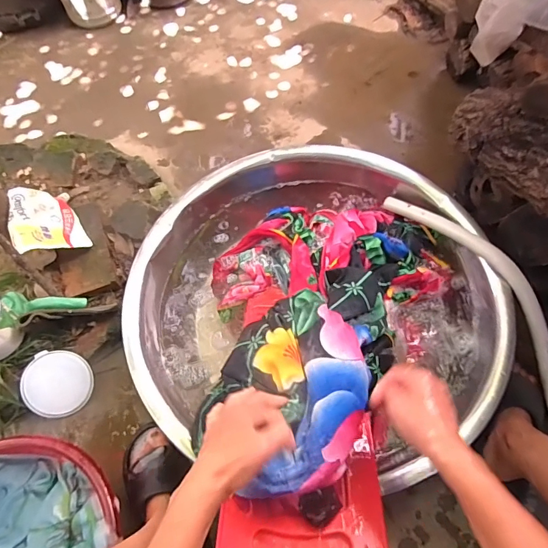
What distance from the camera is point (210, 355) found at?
69.4 cm

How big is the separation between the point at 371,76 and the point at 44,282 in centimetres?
104.8

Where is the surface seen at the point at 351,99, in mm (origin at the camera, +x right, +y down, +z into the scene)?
(225, -510, 1138)

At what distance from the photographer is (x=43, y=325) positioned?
0.758m

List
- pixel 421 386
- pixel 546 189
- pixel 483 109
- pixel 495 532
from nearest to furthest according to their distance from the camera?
pixel 495 532
pixel 421 386
pixel 546 189
pixel 483 109

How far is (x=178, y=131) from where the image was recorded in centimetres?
109.1

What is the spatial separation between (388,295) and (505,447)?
0.304 metres

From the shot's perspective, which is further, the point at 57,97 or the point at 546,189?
the point at 57,97

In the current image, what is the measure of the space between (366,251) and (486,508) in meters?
0.432

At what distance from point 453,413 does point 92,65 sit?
4.471ft

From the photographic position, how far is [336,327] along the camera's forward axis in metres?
0.541

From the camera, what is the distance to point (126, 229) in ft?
2.941

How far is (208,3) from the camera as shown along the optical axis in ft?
4.319

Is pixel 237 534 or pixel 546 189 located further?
pixel 546 189

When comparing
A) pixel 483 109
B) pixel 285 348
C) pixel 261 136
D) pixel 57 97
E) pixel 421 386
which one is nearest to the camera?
pixel 421 386

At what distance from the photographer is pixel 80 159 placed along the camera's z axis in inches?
38.52

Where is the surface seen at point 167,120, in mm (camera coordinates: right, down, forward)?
(-306, -440, 1114)

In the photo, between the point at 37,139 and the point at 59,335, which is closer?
the point at 59,335

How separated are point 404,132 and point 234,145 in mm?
467

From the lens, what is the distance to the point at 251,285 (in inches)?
29.30

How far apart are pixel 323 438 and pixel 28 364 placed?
1.940 ft

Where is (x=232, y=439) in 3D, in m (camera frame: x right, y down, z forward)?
(-0.042, 0.168, 0.396)

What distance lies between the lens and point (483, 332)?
2.214 ft
